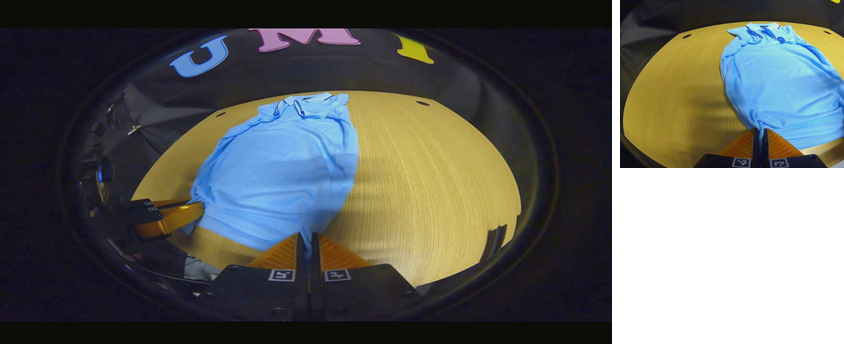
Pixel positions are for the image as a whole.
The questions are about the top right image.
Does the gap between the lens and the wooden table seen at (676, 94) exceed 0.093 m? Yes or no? Yes
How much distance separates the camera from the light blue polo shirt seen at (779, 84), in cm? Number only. 19.0
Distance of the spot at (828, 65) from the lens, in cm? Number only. 18.7
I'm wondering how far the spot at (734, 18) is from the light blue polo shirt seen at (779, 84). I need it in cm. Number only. 54.8
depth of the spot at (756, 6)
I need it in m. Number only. 0.429
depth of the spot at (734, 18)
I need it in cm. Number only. 51.7
